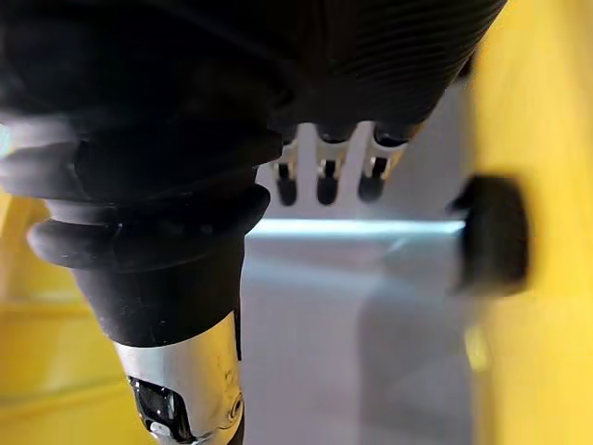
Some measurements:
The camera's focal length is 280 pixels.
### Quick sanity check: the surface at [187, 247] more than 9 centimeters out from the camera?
No

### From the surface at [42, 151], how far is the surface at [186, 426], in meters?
0.084 meters

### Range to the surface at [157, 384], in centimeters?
8.2 centimeters

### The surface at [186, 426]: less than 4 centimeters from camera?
No

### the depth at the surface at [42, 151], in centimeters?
5.0 centimeters

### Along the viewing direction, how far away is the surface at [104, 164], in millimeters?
48 millimeters

